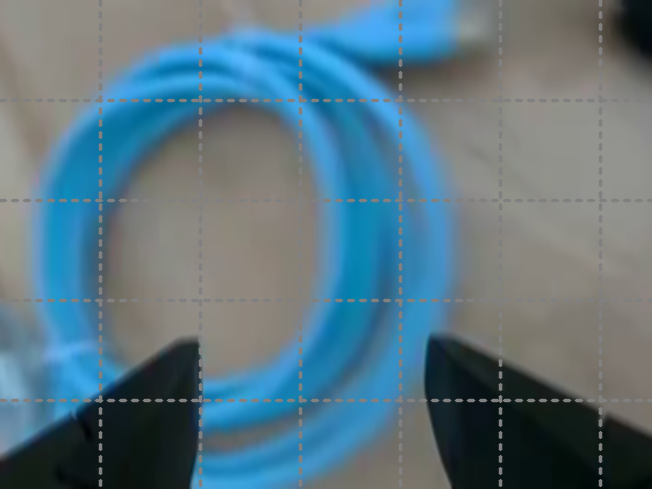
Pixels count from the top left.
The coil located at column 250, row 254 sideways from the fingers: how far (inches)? left 0.4 inches
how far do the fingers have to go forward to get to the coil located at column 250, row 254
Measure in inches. 3.3 inches
